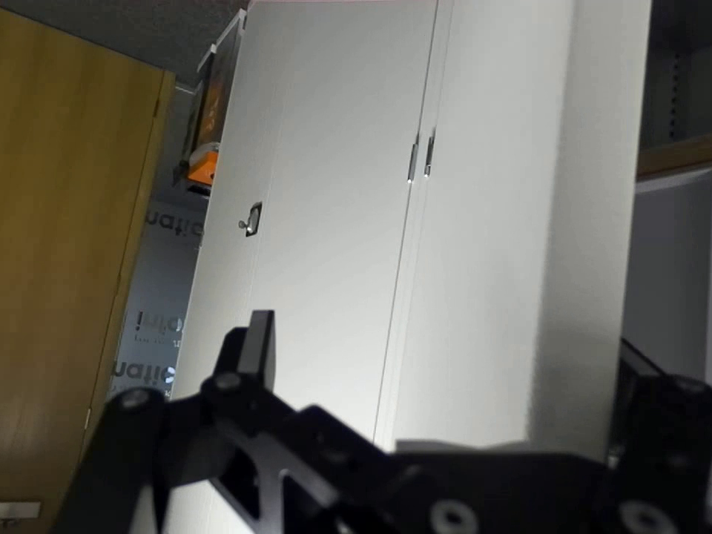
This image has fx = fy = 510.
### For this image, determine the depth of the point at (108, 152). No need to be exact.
Maybe 260 cm.

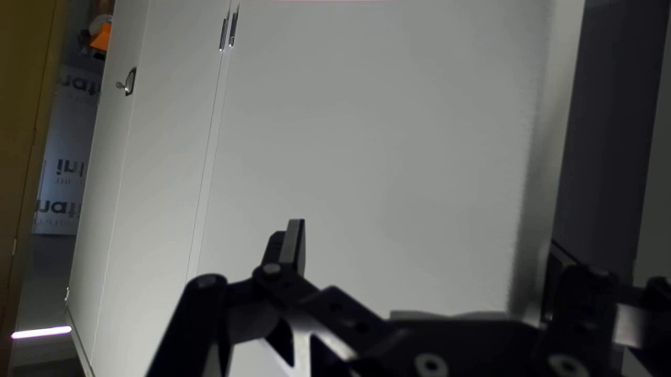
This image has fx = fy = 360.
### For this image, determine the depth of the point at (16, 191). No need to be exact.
Maybe 220 cm.

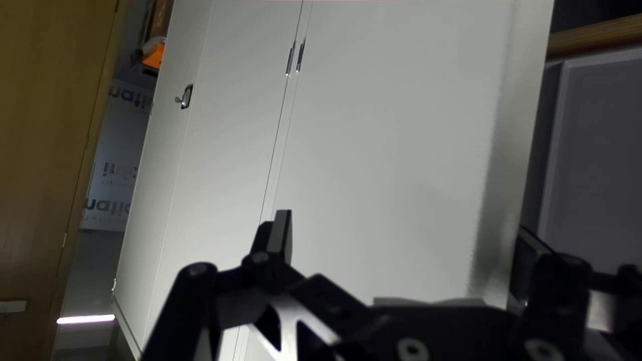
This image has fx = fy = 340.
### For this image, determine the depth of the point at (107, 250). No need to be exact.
Maybe 263 cm.

